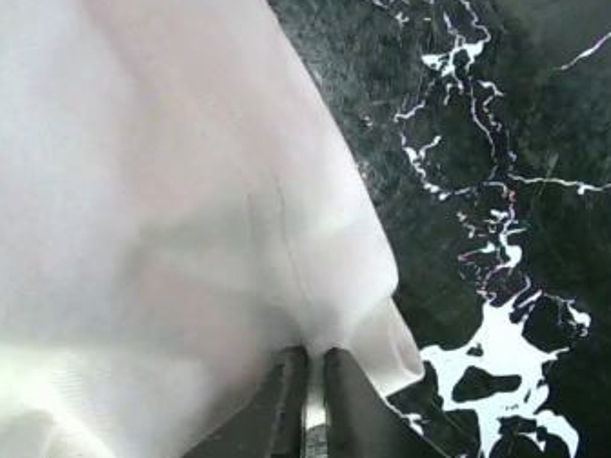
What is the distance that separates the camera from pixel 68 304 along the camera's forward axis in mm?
123

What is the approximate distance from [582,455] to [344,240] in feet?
0.33

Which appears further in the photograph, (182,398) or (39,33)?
(182,398)

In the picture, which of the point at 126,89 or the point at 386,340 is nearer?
the point at 126,89

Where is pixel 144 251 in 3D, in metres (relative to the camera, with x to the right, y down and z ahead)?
(-0.028, 0.004, 0.124)

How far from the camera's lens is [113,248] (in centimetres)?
12.2

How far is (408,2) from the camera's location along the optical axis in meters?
0.13

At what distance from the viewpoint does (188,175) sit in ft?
0.40

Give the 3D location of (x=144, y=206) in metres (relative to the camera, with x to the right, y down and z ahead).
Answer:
(-0.027, -0.004, 0.122)

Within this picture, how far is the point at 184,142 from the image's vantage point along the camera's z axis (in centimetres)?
12.1

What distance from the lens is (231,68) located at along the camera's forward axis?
0.12 m

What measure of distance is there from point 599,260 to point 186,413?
9.8 centimetres

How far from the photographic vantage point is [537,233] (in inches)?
6.06

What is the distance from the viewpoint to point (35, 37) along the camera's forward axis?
0.11 meters

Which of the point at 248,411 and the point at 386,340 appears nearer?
the point at 248,411

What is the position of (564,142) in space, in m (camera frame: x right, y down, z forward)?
(0.053, -0.018, 0.147)

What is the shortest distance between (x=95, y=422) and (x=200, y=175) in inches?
2.01

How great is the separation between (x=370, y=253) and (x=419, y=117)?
2.8 cm

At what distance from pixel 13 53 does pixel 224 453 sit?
6.7cm

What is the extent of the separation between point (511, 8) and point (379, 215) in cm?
4.6

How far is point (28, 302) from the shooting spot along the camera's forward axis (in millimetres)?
121
